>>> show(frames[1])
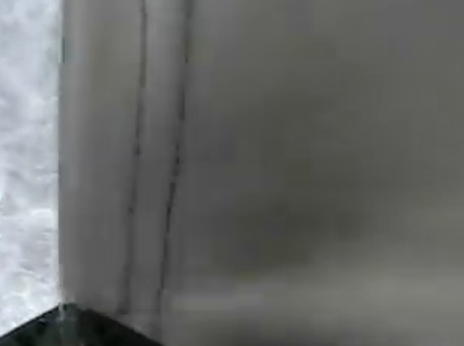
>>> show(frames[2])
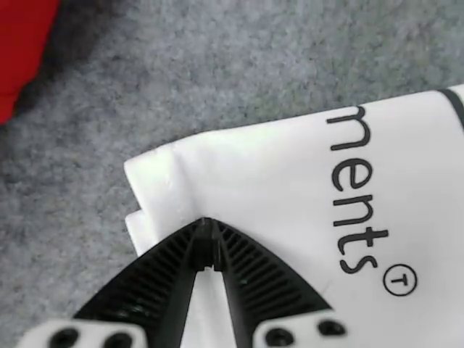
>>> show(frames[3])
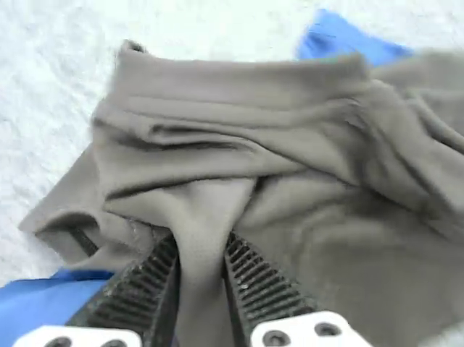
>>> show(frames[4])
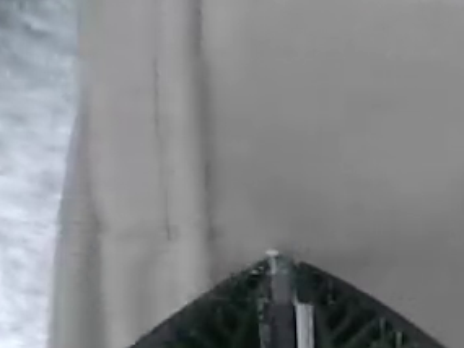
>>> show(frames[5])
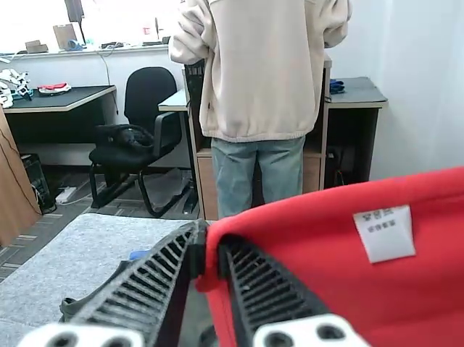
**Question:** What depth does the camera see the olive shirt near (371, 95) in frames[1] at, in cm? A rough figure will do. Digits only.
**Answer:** 12

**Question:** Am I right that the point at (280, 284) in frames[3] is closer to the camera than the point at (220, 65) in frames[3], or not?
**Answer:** yes

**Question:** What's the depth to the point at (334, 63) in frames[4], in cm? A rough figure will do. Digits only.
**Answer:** 13

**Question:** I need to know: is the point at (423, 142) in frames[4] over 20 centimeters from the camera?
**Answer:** no

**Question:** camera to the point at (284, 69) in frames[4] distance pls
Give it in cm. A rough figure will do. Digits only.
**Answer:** 13

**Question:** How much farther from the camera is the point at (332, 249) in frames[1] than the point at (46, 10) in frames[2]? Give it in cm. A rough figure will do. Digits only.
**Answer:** 4

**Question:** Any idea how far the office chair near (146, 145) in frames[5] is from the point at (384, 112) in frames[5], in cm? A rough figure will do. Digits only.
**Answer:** 135

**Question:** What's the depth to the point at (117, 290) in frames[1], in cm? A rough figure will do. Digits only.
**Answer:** 13

